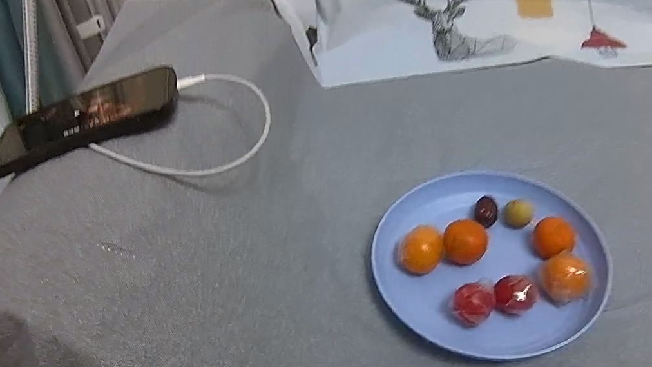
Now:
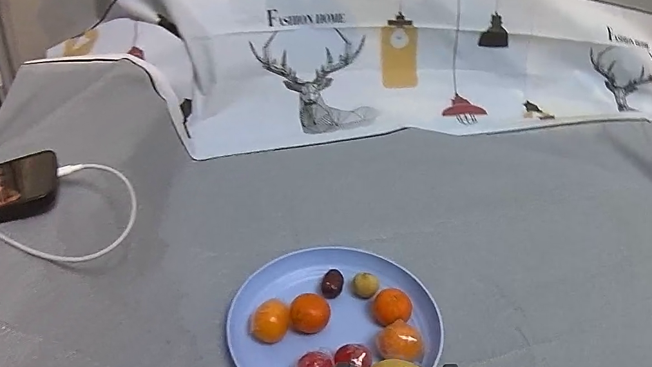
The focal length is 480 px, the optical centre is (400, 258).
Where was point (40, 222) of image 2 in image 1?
[155, 138]
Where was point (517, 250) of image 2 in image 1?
out of view
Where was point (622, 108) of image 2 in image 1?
out of view
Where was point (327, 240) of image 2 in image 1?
[477, 165]
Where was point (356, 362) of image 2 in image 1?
[519, 296]
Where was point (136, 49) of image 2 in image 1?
out of view
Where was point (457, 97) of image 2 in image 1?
[595, 29]
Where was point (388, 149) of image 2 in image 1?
[531, 78]
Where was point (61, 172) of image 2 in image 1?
[181, 84]
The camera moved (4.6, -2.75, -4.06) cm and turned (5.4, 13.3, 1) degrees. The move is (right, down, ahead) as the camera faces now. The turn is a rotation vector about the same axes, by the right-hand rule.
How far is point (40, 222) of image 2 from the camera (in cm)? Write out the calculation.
Match in image 1: (155, 138)
Lens distortion: too large to triangulate
Depth ≈ 30.1 cm
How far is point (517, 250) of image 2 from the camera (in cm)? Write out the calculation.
Match in image 1: out of view, so can't triangulate
Depth ≈ 56.4 cm
